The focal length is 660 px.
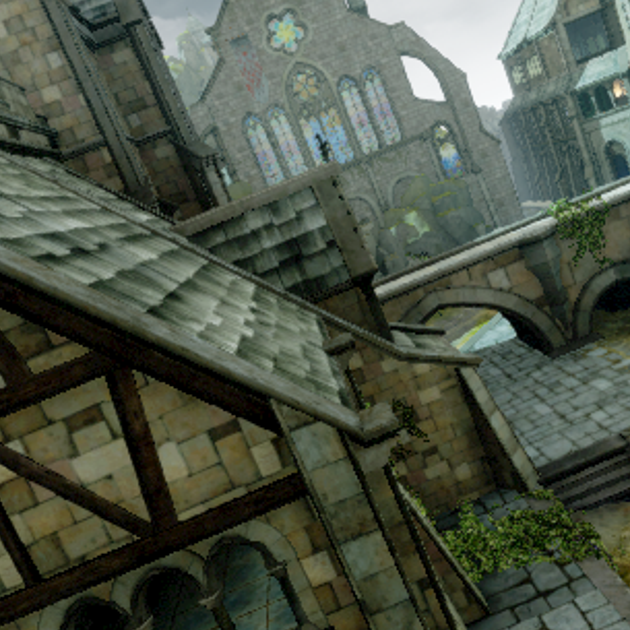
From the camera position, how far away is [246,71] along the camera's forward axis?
56.0 m

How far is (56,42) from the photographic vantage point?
2128cm

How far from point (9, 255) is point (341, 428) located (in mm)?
4471

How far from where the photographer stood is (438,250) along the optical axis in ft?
176

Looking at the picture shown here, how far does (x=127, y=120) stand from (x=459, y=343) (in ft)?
70.0

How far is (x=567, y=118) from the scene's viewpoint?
54.3m

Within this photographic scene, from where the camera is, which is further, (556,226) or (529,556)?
(556,226)

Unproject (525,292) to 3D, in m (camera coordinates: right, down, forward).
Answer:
(8.57, -0.93, 26.21)

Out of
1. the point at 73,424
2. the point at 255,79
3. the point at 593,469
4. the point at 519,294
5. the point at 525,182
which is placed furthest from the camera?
the point at 525,182

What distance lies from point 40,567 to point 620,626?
10430 millimetres

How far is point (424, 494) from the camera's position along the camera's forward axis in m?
18.6

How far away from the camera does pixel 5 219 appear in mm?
10312

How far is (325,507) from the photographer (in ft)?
27.2

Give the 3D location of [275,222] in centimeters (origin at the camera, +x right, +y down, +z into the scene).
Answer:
(-107, -267, 1897)

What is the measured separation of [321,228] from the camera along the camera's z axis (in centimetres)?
1875

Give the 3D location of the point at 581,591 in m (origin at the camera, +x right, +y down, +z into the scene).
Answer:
(5.63, 5.81, 13.67)

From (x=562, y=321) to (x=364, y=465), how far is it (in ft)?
67.3

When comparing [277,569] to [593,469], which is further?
[593,469]

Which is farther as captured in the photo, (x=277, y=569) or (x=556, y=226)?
(x=556, y=226)

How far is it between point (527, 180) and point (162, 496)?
6446 cm

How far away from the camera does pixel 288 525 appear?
8560mm

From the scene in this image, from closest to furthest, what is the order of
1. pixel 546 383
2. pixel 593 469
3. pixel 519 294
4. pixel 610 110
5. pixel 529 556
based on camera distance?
pixel 529 556 < pixel 593 469 < pixel 546 383 < pixel 519 294 < pixel 610 110

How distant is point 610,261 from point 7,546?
957 inches
